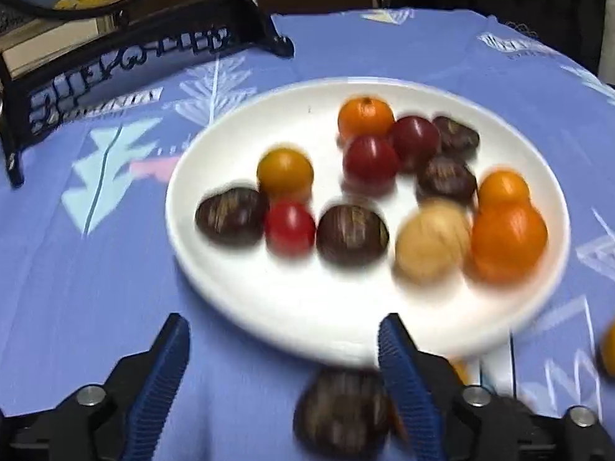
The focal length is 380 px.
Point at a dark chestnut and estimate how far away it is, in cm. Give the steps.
Pixel: (227, 217)
Endpoints: (197, 209), (264, 222)
Span in pixels = √((264 − 197)² + (222 − 209)²) = 68 px
Real span ≈ 3.9 cm
Depth = focal length × real span / span in pixels = 380 × 3.9 / 68 = 21.8 cm
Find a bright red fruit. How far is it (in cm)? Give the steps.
Pixel: (289, 225)
Endpoints: (290, 200), (290, 257)
Span in pixels = 257 − 200 = 57 px
Real span ≈ 3.1 cm
Depth = focal length × real span / span in pixels = 380 × 3.1 / 57 = 20.7 cm
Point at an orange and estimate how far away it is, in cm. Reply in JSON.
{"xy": [507, 234], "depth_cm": 16.6}
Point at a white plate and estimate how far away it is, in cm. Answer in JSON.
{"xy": [314, 310], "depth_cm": 19.1}
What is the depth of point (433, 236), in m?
0.171
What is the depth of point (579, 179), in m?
0.248
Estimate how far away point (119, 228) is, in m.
0.264
